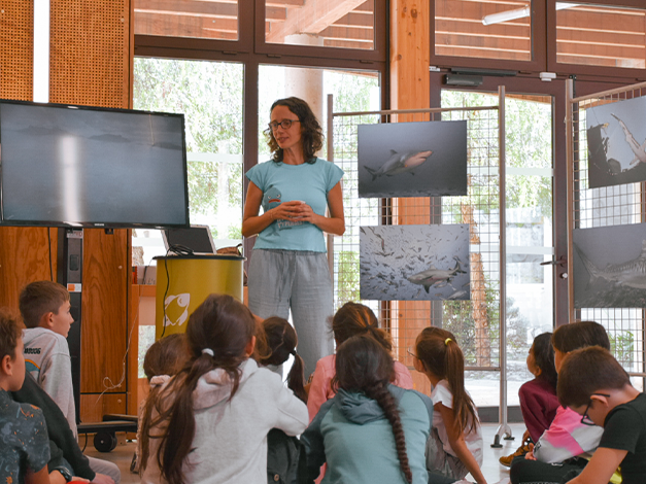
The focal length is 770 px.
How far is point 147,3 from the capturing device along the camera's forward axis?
4881 millimetres

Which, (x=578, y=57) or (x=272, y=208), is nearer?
(x=272, y=208)

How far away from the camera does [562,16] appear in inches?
220

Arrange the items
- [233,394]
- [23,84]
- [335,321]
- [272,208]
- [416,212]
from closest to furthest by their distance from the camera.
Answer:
[233,394] < [335,321] < [272,208] < [23,84] < [416,212]

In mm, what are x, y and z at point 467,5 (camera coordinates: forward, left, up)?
(5441, -1020, 1671)

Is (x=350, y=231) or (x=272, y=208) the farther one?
(x=350, y=231)

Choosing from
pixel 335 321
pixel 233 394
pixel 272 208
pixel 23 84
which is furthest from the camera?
pixel 23 84

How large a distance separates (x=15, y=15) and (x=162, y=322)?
6.90ft

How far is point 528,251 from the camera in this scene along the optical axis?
5.37 m

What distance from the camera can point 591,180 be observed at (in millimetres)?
4237

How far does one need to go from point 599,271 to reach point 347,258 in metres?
1.74

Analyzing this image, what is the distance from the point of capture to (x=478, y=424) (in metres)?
2.79

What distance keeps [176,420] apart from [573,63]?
465 centimetres

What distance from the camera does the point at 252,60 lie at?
5.02 meters

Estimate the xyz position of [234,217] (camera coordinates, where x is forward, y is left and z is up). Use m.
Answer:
(4.98, 0.57, 0.16)

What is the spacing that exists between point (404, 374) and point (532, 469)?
1.74 feet

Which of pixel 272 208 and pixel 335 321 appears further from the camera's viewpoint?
pixel 272 208

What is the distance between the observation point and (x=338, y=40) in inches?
205

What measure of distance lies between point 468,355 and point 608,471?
2869mm

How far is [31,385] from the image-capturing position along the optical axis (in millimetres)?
2226

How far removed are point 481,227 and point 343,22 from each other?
1676 millimetres

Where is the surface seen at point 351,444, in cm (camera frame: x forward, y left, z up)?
(200, -7, -53)

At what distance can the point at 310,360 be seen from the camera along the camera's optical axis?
125 inches
